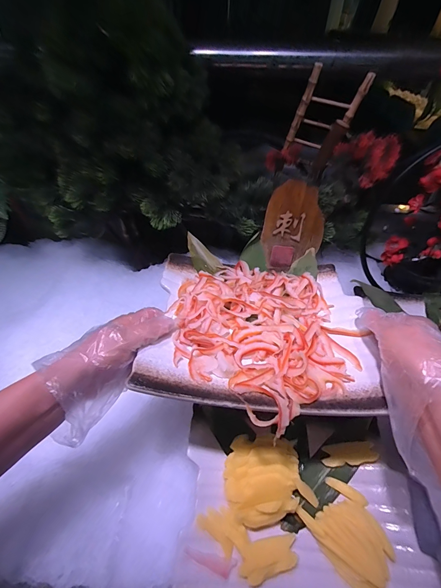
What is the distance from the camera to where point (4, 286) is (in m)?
0.644

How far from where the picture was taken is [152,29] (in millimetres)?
366

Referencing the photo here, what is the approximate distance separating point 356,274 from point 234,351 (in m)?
0.384

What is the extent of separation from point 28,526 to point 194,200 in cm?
49.7

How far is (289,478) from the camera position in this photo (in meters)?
0.360

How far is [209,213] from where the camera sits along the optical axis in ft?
1.781

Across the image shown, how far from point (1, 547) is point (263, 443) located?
345 millimetres

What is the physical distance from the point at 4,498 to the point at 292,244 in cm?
55.6

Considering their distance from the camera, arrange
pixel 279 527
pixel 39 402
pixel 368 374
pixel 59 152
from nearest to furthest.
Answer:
1. pixel 39 402
2. pixel 368 374
3. pixel 279 527
4. pixel 59 152

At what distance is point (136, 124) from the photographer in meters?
0.418

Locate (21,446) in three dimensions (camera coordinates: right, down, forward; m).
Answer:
(-0.188, 0.144, 0.283)

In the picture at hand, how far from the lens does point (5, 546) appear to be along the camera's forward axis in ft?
1.206

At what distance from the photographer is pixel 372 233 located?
2.078ft

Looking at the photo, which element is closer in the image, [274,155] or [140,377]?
[140,377]

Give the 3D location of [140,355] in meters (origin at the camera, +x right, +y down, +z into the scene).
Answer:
(-0.083, 0.063, 0.311)

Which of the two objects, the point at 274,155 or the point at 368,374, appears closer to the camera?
the point at 368,374

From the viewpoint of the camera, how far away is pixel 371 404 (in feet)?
0.951

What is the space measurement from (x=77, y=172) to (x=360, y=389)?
19.22 inches

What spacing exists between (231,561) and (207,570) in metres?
0.028

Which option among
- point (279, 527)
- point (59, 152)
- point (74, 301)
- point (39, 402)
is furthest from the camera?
point (74, 301)

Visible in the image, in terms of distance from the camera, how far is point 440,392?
8.90 inches

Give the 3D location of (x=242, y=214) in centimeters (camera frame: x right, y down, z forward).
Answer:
(3.7, -13.4, 51.0)

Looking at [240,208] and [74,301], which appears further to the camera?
[74,301]
